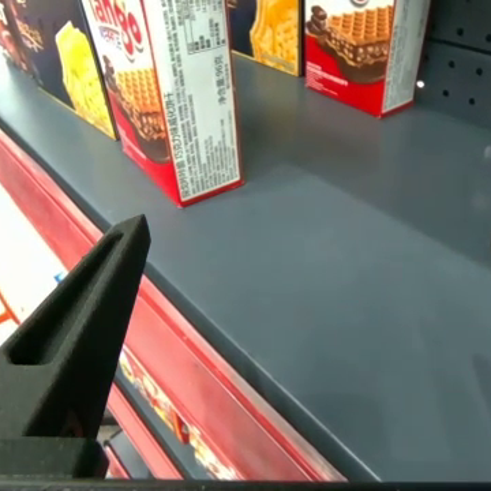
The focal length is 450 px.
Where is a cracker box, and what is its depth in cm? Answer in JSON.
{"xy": [364, 33], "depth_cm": 38.5}
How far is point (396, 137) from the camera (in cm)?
37.6
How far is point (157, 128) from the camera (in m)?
0.28
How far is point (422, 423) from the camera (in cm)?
19.6
